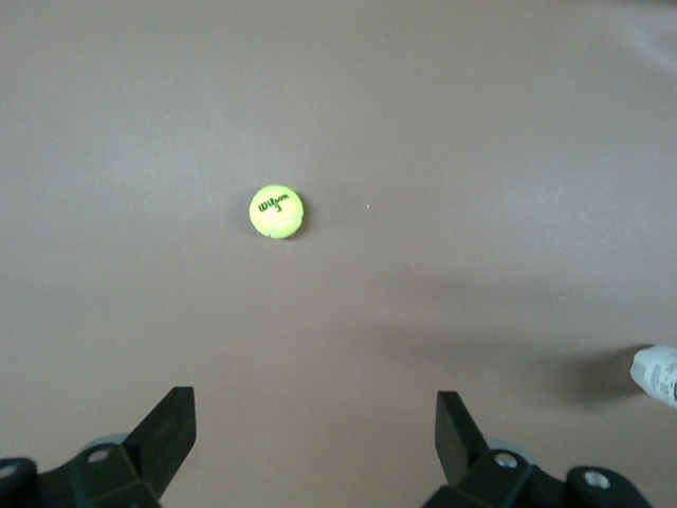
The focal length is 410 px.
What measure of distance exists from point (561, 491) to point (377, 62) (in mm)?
562

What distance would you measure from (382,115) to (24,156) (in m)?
0.497

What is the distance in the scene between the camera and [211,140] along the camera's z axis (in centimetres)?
56.4

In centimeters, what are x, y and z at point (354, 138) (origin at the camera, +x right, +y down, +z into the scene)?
(1.8, -16.6, 56.6)

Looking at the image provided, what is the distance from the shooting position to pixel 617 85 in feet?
1.851

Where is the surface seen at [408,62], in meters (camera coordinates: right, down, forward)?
(0.092, -0.268, 0.559)

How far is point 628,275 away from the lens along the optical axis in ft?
1.925

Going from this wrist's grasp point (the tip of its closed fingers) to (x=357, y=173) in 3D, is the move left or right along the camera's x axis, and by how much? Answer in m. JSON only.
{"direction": "right", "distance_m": 0.031}

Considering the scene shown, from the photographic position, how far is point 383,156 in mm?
569

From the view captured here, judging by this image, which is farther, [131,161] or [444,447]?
[131,161]

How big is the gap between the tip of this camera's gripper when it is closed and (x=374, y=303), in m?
0.425

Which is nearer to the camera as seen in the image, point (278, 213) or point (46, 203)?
point (278, 213)

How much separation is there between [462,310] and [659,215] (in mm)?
312

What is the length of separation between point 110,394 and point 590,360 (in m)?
0.704

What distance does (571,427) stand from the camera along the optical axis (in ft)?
1.983

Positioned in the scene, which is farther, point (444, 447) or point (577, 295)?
point (577, 295)

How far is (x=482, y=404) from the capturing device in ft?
1.967

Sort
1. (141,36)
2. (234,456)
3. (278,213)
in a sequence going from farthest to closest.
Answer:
(234,456) > (141,36) > (278,213)

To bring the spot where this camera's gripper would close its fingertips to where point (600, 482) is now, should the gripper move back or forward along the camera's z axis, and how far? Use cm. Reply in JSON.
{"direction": "back", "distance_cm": 7.0}

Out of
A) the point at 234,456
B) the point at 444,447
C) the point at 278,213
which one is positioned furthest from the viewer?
the point at 234,456

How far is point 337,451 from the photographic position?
603 mm

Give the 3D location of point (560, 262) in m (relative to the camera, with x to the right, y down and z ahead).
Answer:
(0.313, 0.006, 0.584)

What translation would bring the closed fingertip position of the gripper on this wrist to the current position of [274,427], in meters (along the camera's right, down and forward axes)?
(-0.088, 0.185, 0.435)

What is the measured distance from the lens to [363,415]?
0.599 m

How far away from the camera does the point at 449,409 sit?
0.444 feet

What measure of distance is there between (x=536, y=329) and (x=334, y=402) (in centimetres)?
31.2

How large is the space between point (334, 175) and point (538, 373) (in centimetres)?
41.2
